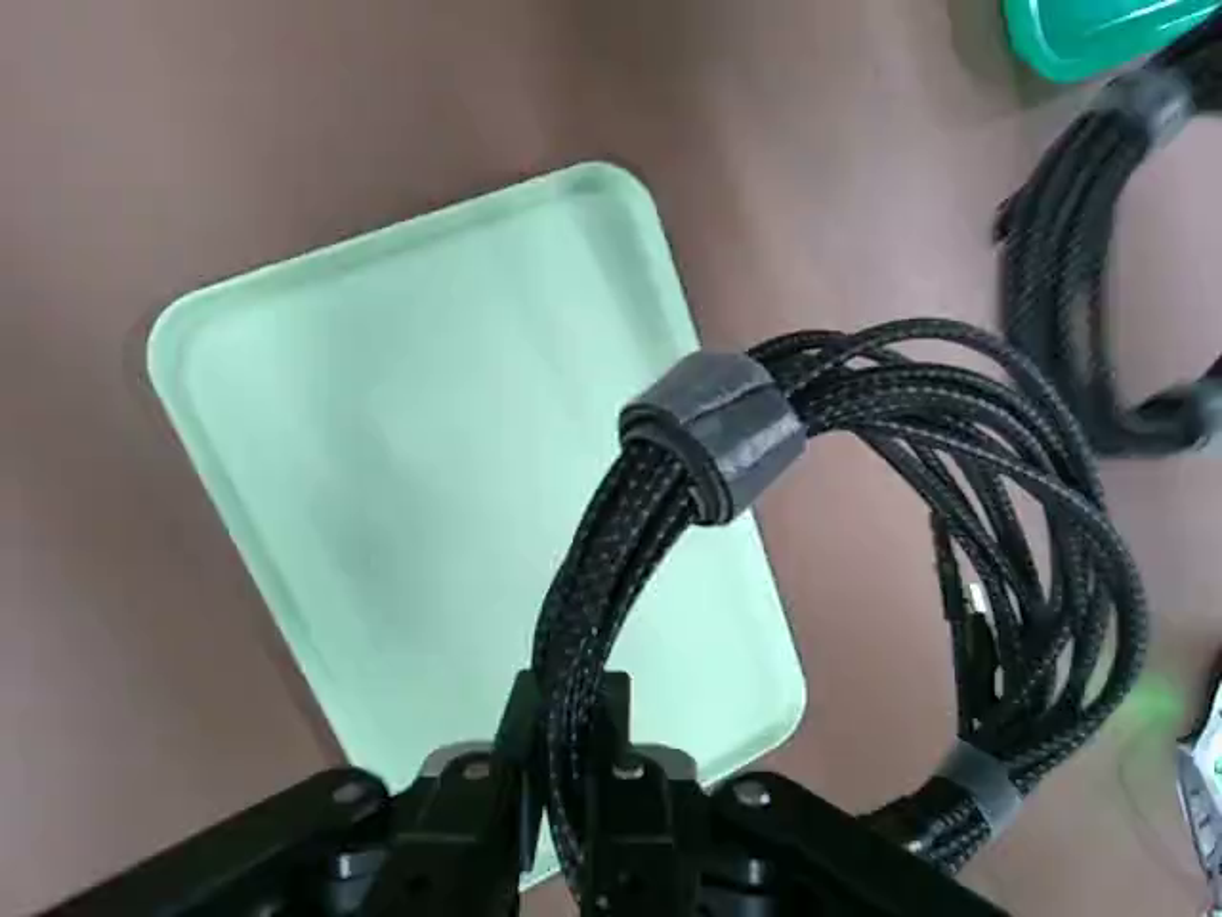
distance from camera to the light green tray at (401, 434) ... 39 centimeters
